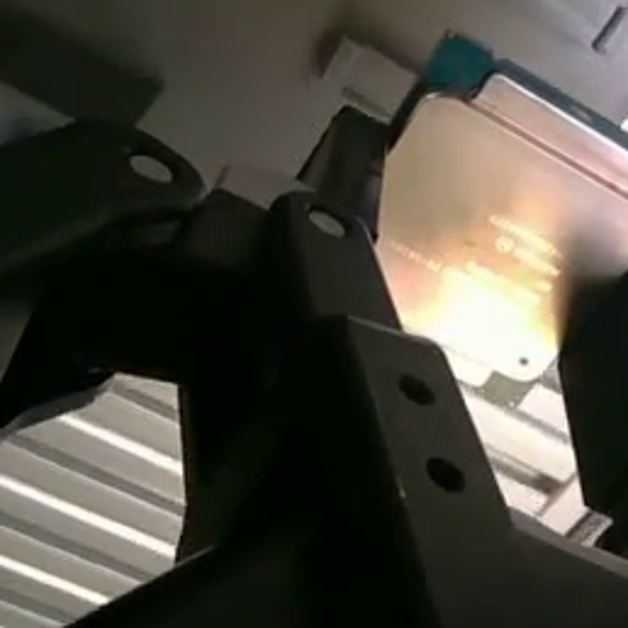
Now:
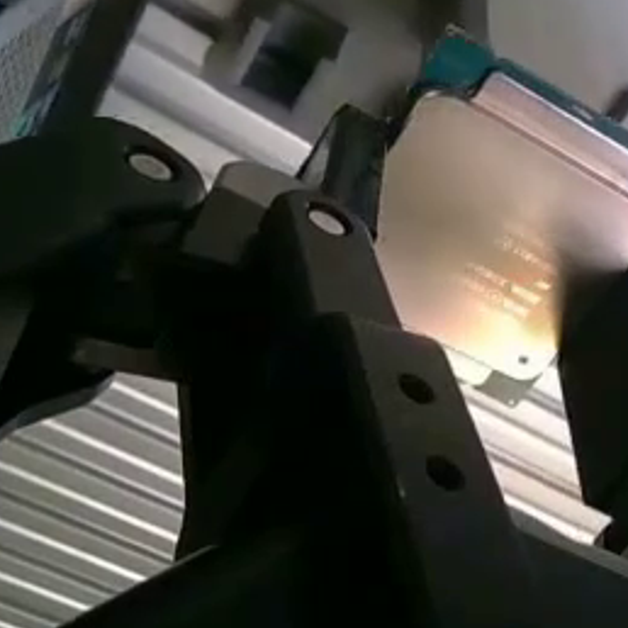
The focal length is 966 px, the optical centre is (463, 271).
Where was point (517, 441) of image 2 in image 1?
hidden
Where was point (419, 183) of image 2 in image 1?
moved
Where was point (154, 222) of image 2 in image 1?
on the gripper
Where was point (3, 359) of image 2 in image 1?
on the gripper
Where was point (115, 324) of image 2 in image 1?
on the gripper
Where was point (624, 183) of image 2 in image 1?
moved
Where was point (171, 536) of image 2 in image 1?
out of view
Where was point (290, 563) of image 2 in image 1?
on the gripper
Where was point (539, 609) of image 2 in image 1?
on the gripper
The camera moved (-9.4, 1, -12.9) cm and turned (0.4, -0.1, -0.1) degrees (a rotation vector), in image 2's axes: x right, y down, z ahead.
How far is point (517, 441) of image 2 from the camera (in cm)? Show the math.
In image 1: hidden, so can't triangulate
Estimated depth ≈ 47.3 cm
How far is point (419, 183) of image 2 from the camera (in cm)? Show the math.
In image 1: it moved, so can't triangulate
Estimated depth ≈ 13.9 cm
